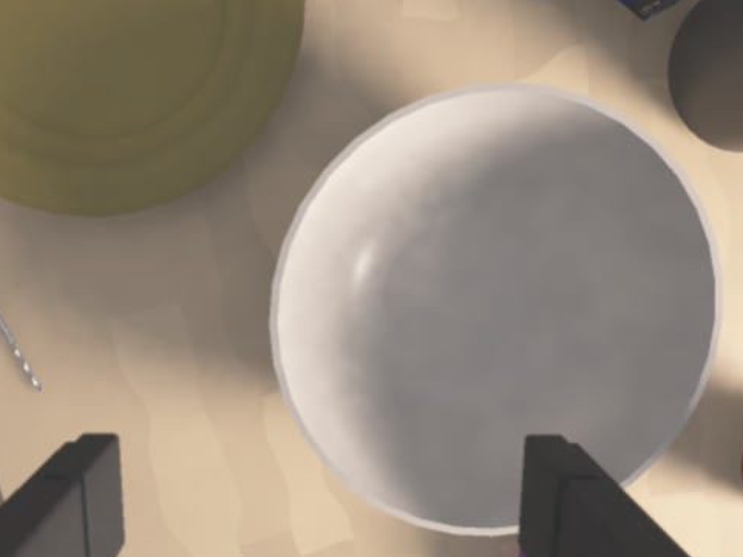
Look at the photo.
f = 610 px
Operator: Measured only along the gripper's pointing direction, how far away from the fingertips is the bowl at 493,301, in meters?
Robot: approx. 0.164 m
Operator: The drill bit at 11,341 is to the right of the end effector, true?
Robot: no
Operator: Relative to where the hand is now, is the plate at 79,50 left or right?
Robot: left
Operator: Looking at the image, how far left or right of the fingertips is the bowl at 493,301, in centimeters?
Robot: right 8.2 cm
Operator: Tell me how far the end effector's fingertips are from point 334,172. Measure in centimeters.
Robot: approx. 12.0 cm
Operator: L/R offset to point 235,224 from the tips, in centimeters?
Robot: left 4.1 cm
